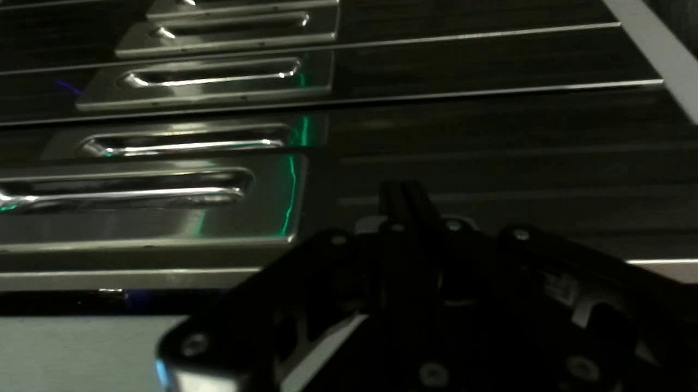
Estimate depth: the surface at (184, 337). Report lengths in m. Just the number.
0.089
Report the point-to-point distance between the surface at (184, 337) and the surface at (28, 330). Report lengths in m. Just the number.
0.170
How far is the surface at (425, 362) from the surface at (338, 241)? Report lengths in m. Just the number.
0.059
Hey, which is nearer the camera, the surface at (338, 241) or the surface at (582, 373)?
surface at (582, 373)
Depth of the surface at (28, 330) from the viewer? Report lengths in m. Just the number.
0.198
